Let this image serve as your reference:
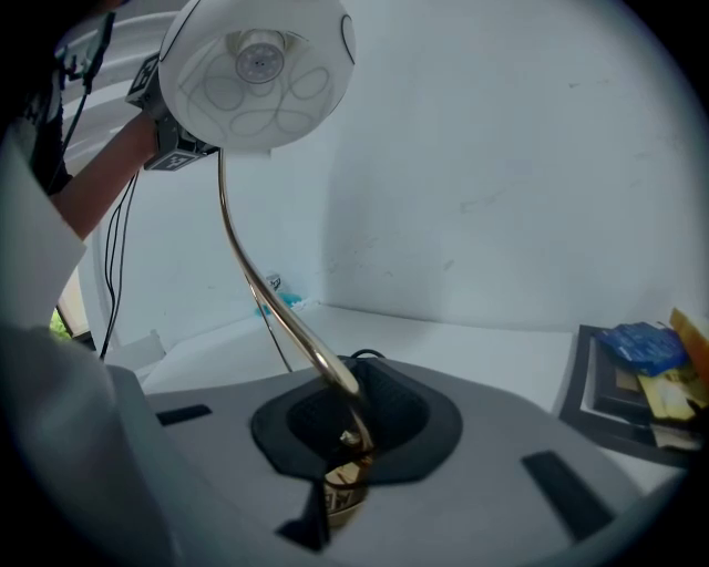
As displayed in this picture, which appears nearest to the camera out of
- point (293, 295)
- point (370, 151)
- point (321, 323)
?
point (370, 151)

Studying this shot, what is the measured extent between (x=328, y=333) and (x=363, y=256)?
0.19 metres

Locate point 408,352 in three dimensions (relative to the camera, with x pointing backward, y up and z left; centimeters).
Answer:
(-21.1, -9.8, -6.9)

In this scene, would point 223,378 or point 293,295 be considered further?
point 293,295

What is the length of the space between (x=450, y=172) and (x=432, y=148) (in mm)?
49

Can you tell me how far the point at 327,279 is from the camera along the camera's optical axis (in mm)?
533

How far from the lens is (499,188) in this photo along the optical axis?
0.16 m

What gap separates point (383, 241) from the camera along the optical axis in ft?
1.09

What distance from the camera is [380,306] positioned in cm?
38.2

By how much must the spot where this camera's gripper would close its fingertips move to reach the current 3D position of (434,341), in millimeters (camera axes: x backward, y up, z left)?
(-112, -34, -117)

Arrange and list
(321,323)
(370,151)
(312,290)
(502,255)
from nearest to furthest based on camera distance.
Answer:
(502,255)
(370,151)
(321,323)
(312,290)

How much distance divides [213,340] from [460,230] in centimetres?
71.5

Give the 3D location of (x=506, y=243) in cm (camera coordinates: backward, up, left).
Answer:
(-17.7, 5.0, -20.0)

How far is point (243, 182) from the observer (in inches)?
25.57

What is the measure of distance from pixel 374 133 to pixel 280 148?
55.9cm

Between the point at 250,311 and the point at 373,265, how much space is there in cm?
63.4

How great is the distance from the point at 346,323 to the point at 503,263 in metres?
0.31

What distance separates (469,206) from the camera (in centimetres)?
20.1

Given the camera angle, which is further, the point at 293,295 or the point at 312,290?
the point at 293,295

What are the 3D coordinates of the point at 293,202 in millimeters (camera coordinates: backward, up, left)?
(-588, 303, 248)

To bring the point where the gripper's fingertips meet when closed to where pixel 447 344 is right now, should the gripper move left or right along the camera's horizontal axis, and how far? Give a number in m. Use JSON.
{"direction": "right", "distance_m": 0.128}

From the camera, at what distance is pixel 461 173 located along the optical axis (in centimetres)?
19.3

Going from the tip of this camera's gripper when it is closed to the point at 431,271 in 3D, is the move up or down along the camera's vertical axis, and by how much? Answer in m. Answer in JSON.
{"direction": "up", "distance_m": 0.068}

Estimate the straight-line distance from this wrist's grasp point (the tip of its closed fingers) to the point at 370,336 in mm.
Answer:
187

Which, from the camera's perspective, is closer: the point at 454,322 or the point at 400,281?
the point at 454,322

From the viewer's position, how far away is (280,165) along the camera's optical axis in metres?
0.60

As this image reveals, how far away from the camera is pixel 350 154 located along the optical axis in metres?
0.33
